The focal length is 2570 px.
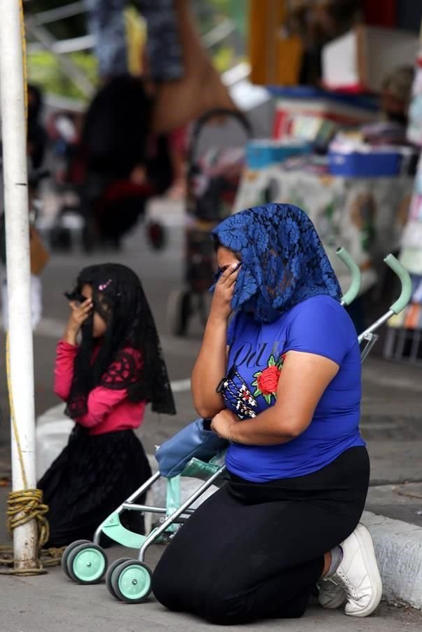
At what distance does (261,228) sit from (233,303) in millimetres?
287

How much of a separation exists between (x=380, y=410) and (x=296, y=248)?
5.81m

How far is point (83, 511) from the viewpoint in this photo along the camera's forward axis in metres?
9.87

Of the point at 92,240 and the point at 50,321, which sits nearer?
the point at 50,321

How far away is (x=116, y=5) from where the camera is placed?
97.8ft

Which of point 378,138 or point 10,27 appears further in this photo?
point 378,138

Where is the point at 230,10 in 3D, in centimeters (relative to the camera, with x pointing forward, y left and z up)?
(2892, -22, 343)

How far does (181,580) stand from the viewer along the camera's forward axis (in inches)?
315

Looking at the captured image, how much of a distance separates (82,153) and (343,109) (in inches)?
403

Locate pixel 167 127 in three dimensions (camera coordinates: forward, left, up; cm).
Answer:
(2766, 47, 203)

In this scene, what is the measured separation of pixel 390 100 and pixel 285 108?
1970 mm

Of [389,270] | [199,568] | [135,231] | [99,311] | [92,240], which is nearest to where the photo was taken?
[199,568]

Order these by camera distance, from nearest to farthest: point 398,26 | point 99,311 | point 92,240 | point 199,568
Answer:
point 199,568
point 99,311
point 398,26
point 92,240

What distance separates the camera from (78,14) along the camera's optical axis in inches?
1887

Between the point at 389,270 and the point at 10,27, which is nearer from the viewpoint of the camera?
the point at 10,27

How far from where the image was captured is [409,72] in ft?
58.4

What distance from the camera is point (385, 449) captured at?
461 inches

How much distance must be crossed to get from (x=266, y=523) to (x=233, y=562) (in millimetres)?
196

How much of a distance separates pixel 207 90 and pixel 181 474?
17.9 m

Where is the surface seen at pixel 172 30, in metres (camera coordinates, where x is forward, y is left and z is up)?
(26.75, 0.40, 2.97)

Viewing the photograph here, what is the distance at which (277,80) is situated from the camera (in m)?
22.5

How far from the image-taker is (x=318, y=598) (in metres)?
8.50

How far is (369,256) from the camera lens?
16.6 meters
